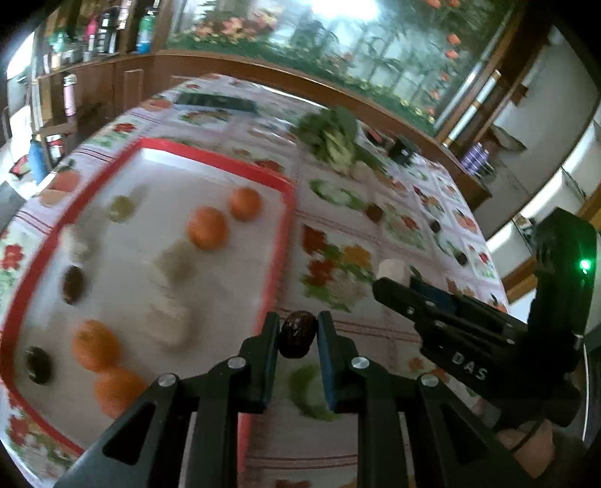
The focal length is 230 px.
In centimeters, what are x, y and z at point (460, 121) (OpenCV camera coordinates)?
(106.4, -89.5, 101.9)

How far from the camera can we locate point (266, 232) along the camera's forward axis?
0.739 feet

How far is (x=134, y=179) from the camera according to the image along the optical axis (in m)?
0.199

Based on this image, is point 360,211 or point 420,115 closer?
point 360,211

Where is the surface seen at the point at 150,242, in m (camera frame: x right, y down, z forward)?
(-0.129, -0.014, 0.173)

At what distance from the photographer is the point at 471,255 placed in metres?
0.384

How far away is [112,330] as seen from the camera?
123 millimetres

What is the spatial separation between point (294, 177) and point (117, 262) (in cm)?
23.6

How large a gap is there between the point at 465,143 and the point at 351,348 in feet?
5.861

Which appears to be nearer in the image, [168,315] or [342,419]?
[168,315]

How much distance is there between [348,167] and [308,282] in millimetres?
213

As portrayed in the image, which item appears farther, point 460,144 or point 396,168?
point 460,144

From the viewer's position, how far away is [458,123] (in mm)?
1023

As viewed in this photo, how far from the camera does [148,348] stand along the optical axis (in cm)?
12.9

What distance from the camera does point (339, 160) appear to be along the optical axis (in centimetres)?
33.1

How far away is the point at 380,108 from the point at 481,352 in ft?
4.449

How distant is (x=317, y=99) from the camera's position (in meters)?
1.005

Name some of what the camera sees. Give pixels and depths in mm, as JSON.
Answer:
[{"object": "table", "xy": [376, 334], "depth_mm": 208}, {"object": "red tray", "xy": [280, 240], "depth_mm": 194}, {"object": "dark brown wrinkled fruit", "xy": [298, 333], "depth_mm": 111}]
